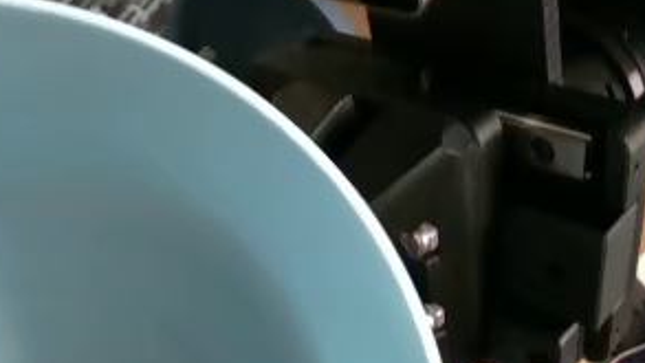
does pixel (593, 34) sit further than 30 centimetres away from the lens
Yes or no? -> No.
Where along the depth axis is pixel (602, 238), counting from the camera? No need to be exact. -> About 14 centimetres.
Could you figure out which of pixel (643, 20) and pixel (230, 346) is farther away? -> Pixel (643, 20).
